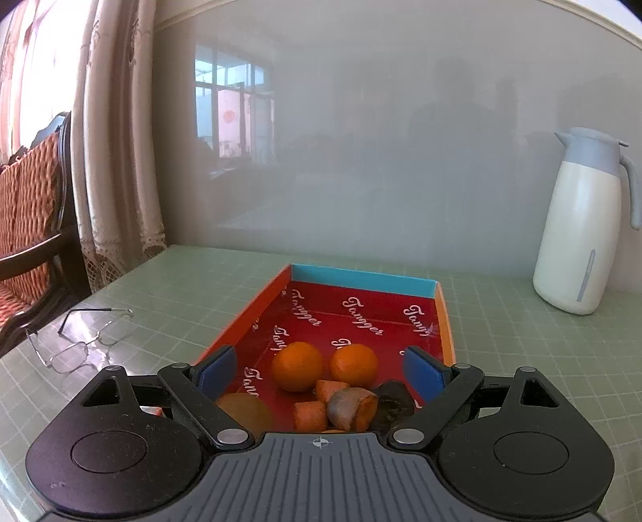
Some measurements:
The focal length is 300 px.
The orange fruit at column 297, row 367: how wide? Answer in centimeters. 4.0 cm wide.
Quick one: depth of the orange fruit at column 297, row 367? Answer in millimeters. That's 221 mm.
